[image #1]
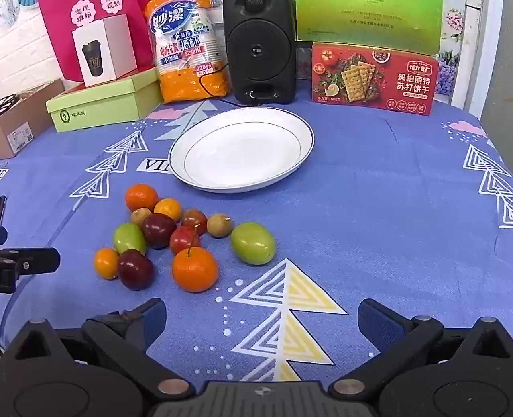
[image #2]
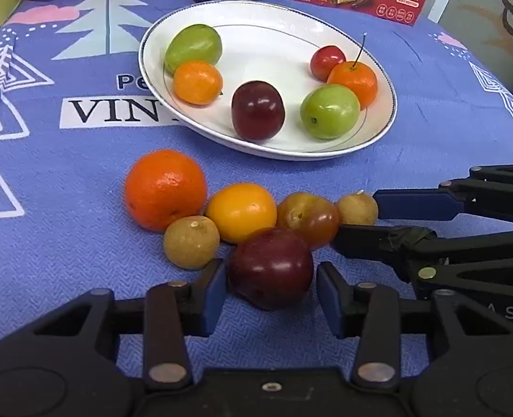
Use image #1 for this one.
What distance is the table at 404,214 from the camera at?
About 30.4cm
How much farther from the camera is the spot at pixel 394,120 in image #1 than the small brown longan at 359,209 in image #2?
27.2cm
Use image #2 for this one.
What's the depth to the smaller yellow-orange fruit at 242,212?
About 16.5cm
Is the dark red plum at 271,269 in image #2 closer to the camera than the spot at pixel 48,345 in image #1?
No
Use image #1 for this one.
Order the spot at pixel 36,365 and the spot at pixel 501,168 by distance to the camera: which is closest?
The spot at pixel 36,365
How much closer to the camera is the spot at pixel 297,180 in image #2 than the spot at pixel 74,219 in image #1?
14.3cm
